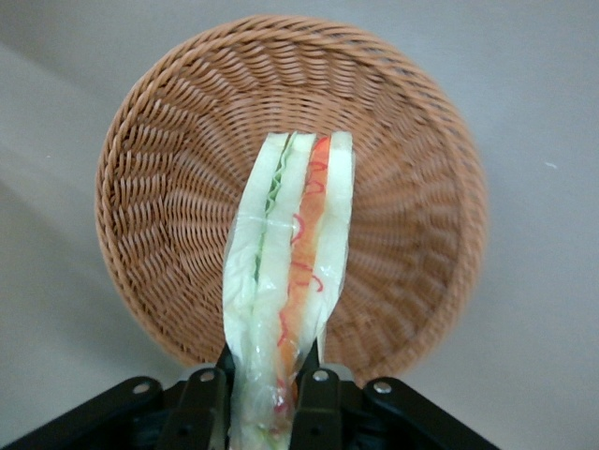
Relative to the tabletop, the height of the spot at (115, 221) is 1.9 in.
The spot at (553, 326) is 0.0 in above the tabletop.
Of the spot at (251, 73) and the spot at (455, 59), the spot at (455, 59) is lower.
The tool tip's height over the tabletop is 6.6 in.
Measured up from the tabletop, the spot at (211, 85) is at 1.2 in.
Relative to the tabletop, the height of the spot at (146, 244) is 1.2 in.
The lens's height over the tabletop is 12.2 in.
